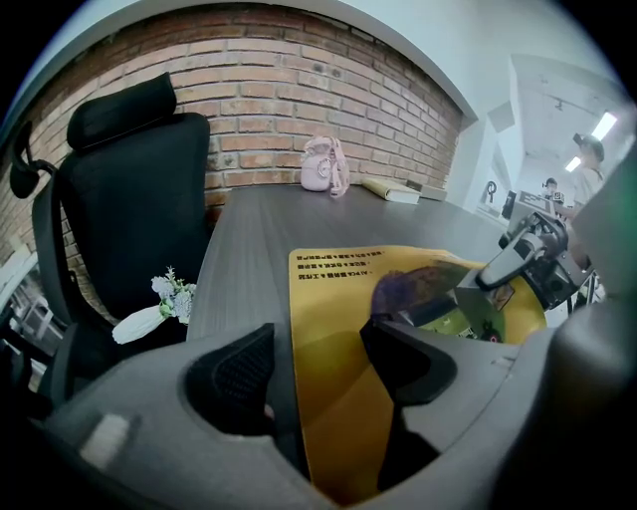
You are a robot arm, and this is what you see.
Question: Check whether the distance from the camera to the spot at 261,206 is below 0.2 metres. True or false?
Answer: false

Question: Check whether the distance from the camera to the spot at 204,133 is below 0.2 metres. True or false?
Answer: false

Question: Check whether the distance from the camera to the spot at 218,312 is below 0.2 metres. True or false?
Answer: true

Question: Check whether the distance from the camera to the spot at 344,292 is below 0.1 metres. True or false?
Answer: false

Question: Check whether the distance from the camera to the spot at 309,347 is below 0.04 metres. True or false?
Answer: false

